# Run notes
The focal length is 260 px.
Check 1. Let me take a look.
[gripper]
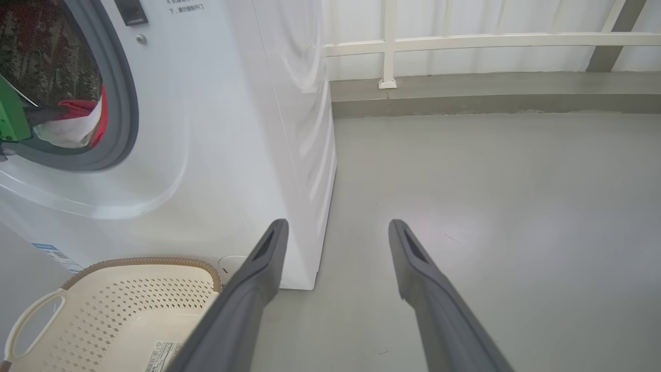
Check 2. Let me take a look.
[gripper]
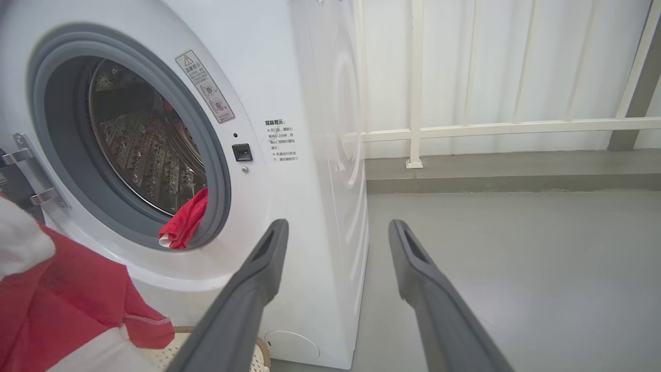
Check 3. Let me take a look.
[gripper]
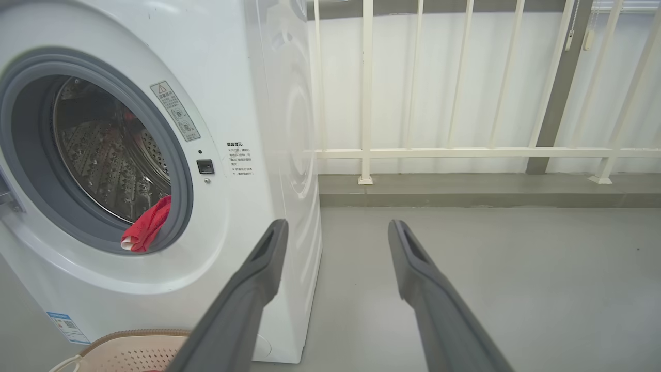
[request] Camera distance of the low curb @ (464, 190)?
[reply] Roughly 119.4 centimeters
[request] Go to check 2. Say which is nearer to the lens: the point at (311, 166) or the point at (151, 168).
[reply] The point at (311, 166)
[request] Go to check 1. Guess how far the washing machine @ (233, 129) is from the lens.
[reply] Roughly 26.0 centimeters
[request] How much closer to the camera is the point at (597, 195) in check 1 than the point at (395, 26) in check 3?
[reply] 48.8 centimeters
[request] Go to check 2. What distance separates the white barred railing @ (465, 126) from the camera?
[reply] Roughly 110.9 centimeters
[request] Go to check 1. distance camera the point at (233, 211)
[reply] Roughly 34.9 centimeters
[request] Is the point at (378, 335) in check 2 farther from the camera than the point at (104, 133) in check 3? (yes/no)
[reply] No
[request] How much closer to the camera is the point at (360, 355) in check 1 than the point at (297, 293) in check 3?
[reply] 10.4 centimeters
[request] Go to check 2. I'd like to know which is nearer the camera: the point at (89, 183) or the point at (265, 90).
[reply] The point at (265, 90)
